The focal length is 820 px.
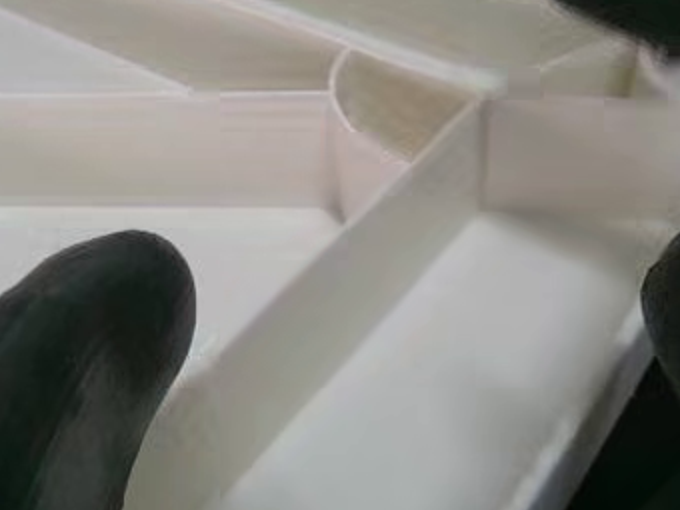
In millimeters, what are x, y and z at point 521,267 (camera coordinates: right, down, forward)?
(39, 2, 173)

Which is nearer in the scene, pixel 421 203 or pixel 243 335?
pixel 243 335

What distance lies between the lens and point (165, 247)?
96 millimetres

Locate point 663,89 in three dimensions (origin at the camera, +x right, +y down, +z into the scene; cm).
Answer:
(7.5, -3.9, 18.3)

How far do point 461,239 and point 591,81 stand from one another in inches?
2.33

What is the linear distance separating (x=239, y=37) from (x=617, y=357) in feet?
0.496

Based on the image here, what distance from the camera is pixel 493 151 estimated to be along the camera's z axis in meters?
0.192

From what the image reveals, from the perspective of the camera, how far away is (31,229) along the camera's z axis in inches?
7.91

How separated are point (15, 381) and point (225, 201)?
13.7 cm

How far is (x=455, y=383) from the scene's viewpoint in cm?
15.0

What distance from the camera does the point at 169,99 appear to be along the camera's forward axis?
0.194 m

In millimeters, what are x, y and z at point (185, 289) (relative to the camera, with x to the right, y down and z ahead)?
(-19, 4, 99)

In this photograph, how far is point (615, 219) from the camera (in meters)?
0.182

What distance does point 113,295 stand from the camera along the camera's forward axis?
8.2 centimetres

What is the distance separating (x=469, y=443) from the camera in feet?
0.454

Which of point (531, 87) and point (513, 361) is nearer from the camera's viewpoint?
point (513, 361)

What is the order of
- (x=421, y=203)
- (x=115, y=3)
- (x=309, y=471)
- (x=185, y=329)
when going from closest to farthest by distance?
1. (x=185, y=329)
2. (x=309, y=471)
3. (x=421, y=203)
4. (x=115, y=3)

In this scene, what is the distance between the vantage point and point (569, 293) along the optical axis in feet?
0.544

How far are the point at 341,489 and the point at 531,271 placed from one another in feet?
0.217

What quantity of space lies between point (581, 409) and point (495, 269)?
53mm

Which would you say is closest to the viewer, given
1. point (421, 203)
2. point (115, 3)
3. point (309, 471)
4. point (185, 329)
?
point (185, 329)

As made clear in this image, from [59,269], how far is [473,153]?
4.82 inches
